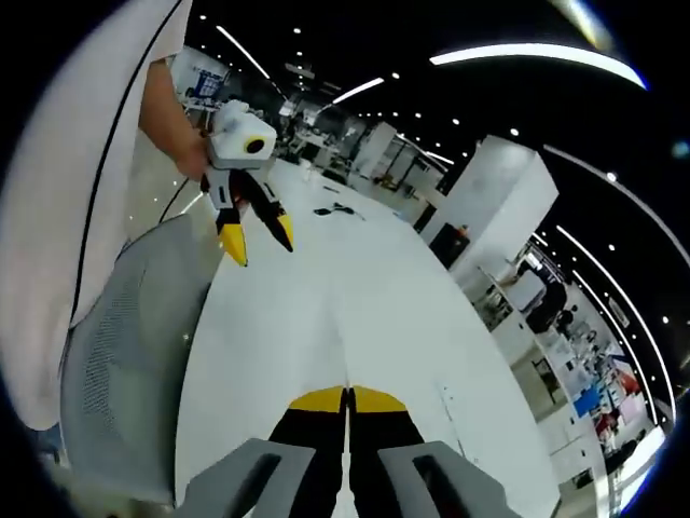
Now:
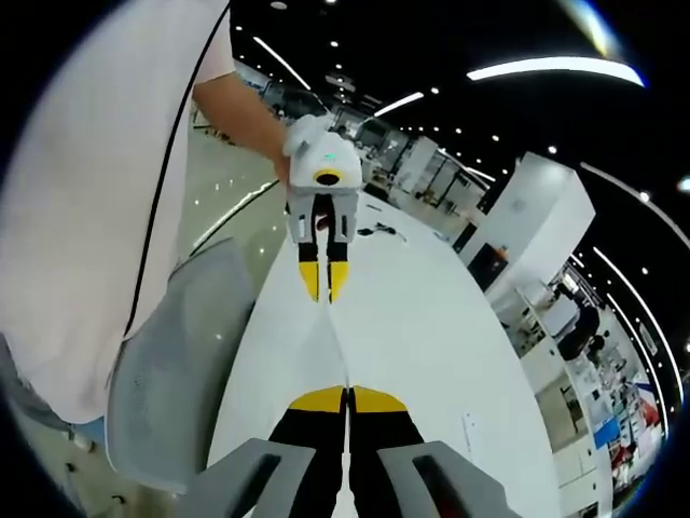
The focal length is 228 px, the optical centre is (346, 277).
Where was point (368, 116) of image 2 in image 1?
[326, 103]
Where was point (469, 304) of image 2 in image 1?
[433, 280]
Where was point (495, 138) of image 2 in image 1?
[455, 122]
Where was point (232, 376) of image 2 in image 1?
[190, 364]
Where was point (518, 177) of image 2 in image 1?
[477, 159]
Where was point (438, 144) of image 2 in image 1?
[397, 129]
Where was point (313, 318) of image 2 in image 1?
[271, 299]
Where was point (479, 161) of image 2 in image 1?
[438, 145]
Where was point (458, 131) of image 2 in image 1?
[418, 115]
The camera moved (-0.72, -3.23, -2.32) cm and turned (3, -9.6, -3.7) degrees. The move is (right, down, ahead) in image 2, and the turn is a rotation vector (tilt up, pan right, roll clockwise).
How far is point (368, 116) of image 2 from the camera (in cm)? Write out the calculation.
In image 1: (326, 103)
Lens distortion: too large to triangulate
Depth by eye ≈ 463.0 cm
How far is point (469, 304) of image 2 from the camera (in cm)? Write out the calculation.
In image 1: (433, 280)
Lens distortion: too large to triangulate
Depth by eye ≈ 101.3 cm
